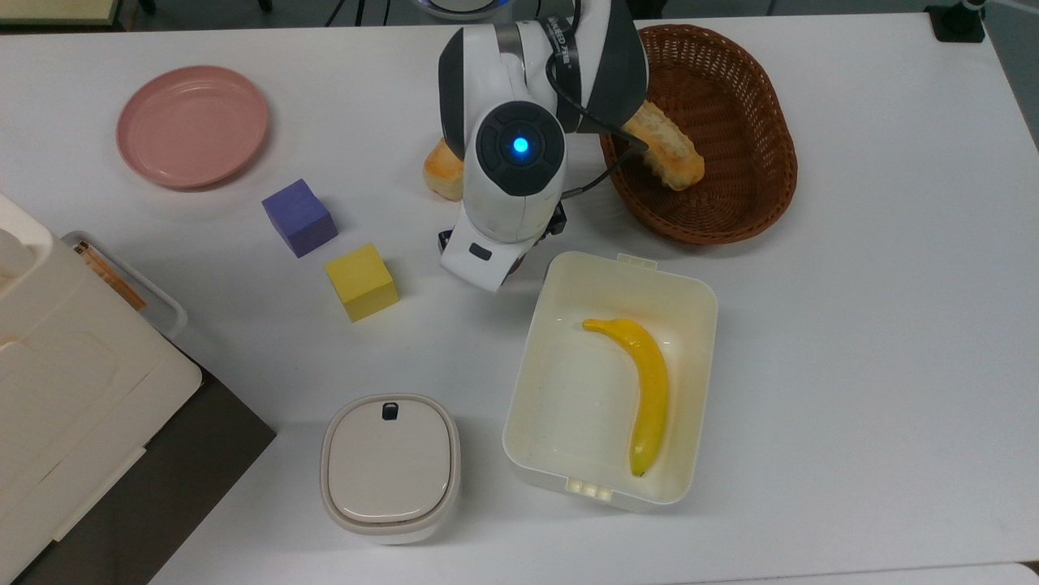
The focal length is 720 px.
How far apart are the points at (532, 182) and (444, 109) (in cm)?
11.3
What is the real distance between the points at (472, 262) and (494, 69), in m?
0.184
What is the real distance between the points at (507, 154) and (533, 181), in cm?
2.8
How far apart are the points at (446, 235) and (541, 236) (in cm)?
12.1
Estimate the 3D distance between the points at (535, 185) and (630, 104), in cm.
13.2
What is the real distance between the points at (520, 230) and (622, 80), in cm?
15.5
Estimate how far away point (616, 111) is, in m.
0.615
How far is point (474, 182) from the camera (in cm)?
56.4
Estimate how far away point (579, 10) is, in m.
0.640
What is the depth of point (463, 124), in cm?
59.2
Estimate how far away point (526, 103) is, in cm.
55.0
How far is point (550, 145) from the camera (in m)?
0.549
